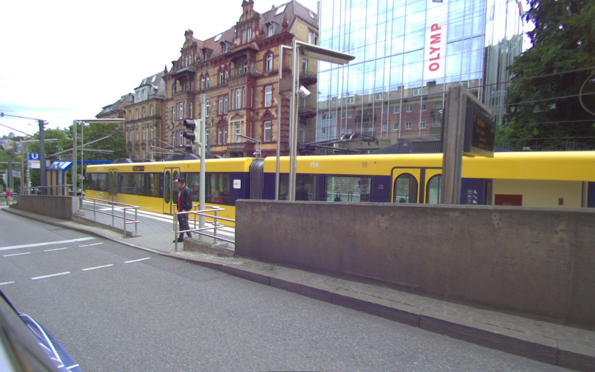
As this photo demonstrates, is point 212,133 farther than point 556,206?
Yes

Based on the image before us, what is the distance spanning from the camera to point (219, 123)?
3933cm

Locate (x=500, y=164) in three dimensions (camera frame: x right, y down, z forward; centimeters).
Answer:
(392, -37, 583)

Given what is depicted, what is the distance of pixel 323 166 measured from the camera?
8629 mm

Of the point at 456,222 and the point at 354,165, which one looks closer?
the point at 456,222

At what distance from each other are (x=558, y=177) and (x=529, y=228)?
3220 millimetres

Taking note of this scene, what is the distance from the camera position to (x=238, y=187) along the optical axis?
10915mm

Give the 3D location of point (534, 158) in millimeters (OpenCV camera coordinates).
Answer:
(4279, -459, 5478)

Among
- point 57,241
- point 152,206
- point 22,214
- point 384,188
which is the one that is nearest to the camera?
point 384,188

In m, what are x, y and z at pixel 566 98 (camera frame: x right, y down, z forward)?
(16.08, -4.94, 18.21)

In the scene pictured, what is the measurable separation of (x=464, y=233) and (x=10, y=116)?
75.0 feet

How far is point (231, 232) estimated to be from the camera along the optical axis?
10.3 m

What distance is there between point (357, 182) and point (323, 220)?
623 cm

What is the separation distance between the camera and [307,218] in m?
4.81

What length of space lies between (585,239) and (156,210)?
50.2ft

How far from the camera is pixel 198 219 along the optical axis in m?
7.96

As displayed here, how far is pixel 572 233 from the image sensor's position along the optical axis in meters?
2.82

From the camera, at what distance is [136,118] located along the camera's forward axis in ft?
182

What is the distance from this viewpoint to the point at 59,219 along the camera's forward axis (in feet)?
48.2

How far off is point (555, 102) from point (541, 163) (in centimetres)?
1733

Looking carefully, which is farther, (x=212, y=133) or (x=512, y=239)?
(x=212, y=133)

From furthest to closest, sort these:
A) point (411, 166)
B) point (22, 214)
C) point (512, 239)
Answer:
1. point (22, 214)
2. point (411, 166)
3. point (512, 239)

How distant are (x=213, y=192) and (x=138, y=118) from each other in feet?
156
